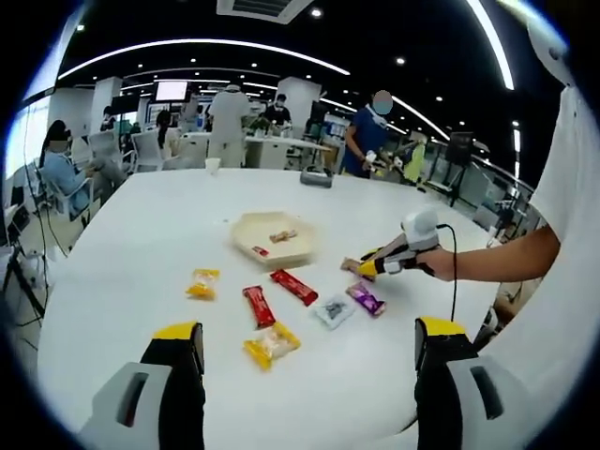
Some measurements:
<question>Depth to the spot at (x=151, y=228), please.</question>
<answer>415 millimetres</answer>
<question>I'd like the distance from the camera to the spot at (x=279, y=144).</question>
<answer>2734 millimetres</answer>
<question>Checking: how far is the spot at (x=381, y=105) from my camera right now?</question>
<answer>1320 millimetres</answer>
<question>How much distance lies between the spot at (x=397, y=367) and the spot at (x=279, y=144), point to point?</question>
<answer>2950 millimetres</answer>
